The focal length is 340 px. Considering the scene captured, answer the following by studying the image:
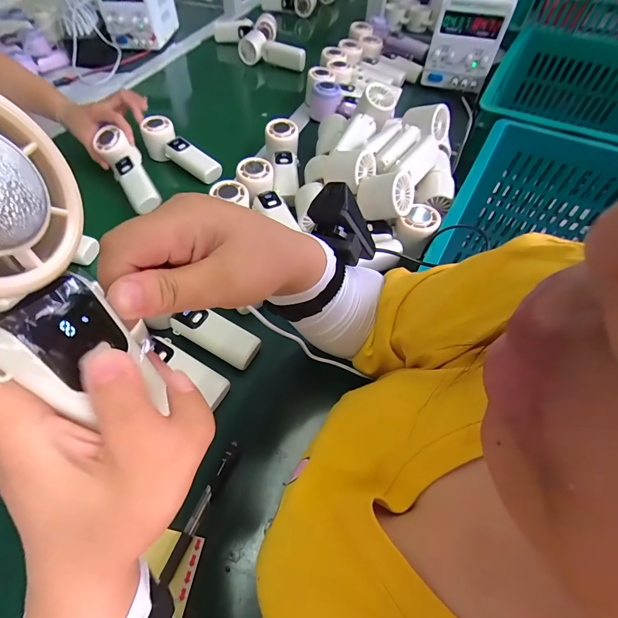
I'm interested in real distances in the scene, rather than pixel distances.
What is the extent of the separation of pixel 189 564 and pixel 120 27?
3.833 feet

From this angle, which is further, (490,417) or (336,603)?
(336,603)

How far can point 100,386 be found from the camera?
0.360 ft

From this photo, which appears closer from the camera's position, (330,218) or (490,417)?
(490,417)

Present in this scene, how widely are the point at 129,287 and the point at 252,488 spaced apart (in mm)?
394

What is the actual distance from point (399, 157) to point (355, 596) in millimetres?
491

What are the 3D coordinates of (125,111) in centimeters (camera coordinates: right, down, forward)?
(-30.2, -32.0, 55.7)

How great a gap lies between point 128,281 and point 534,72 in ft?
3.655

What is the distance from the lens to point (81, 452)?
11.4 centimetres

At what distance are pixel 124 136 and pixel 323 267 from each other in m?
0.516

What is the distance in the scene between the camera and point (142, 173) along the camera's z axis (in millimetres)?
543

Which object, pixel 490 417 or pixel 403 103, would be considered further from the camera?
pixel 403 103

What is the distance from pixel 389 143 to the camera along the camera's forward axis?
1.691 feet

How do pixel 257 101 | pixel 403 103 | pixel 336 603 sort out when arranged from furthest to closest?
pixel 257 101 → pixel 403 103 → pixel 336 603

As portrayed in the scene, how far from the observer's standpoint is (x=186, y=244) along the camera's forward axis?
0.153 m

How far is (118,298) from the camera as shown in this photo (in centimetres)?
14.0

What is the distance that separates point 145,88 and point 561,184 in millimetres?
1038

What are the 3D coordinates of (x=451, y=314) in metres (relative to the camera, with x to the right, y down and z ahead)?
(0.098, 0.005, 0.244)

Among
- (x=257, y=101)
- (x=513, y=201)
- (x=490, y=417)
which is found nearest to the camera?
(x=490, y=417)

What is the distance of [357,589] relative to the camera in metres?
0.170

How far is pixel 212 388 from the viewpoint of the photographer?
1.182 feet

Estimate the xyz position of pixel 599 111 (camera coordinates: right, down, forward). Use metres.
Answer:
(0.679, -0.460, 0.889)

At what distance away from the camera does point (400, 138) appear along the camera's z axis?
0.521m
